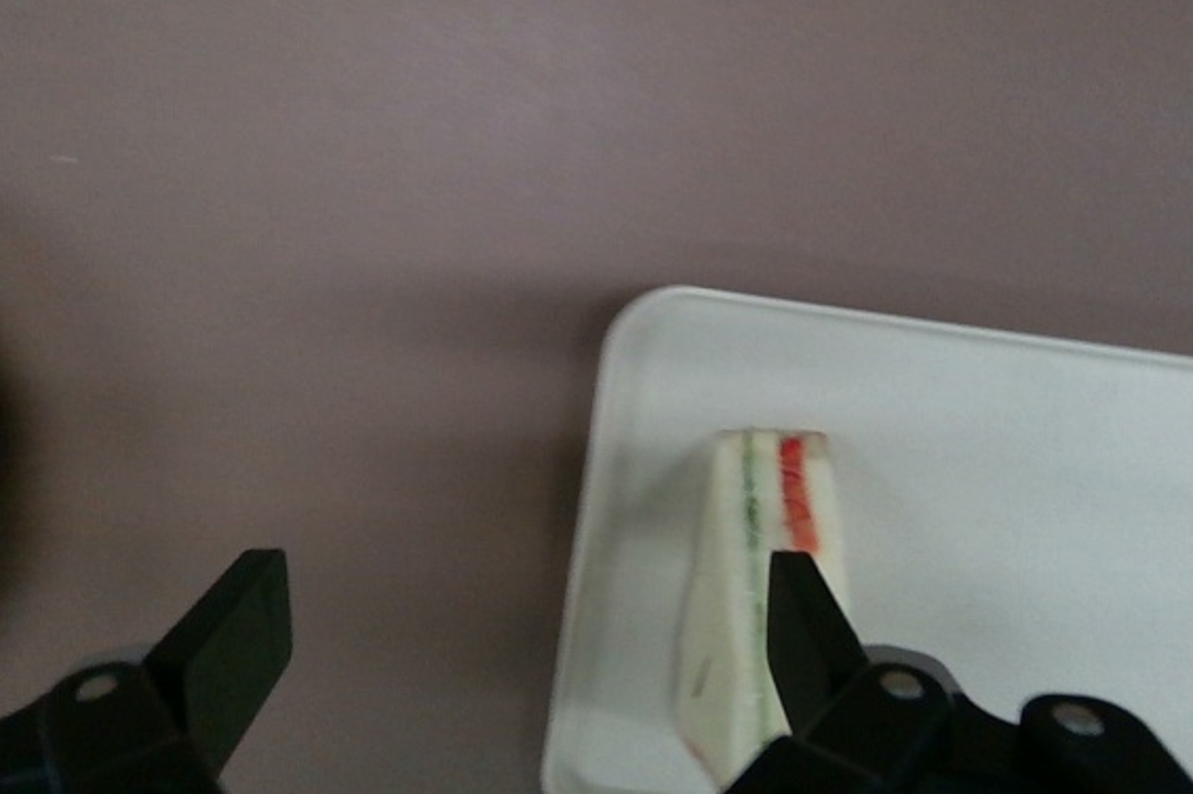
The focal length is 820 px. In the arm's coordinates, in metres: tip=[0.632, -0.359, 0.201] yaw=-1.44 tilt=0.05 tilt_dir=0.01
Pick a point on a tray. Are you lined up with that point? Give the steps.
Tray: at (1054, 479)
Spot straight below the gripper: (563, 365)
Offset right in the image ≈ 0.222 m
Offset up in the image ≈ -0.055 m
Image right, in the arm's axes = (cos(yaw), sin(yaw)) = (cos(-1.44), sin(-1.44)) = (0.130, -0.991)
Image up, in the arm's axes = (-sin(yaw), cos(yaw)) = (0.991, 0.130)
Move = offset right × image right + offset up × image up = 0.222 × (0.130, -0.991) + (-0.055) × (0.991, 0.130) = (-0.026, -0.227) m
Target = tip + move = (0.632, -0.359) + (-0.026, -0.227) = (0.606, -0.586) m
Length of the move = √((-0.026)² + (-0.227)²) = 0.228 m
Lined up (within 0.02 m)? 0.228 ≥ 0.02, so no
